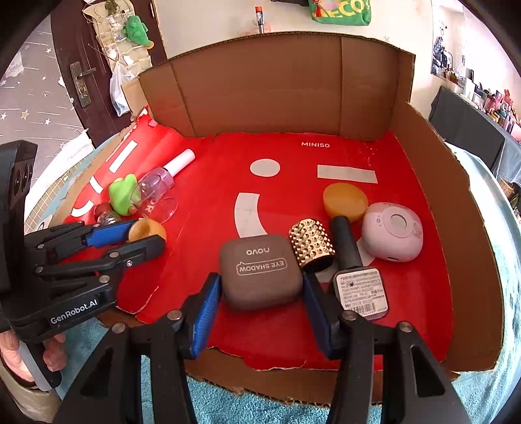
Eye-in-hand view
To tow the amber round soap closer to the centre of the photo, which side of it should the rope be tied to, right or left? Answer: Left
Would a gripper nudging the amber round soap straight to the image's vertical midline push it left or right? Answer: Left
